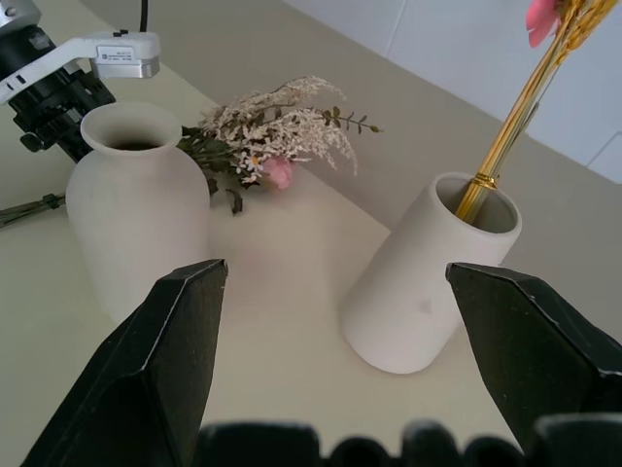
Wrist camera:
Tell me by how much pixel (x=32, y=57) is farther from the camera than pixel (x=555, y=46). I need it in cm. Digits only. 4.7
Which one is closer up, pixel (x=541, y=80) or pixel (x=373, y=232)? pixel (x=541, y=80)
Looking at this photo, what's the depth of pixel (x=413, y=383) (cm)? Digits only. 29.4
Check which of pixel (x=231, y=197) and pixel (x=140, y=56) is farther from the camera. pixel (x=231, y=197)
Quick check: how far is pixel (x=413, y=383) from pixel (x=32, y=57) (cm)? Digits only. 36.3
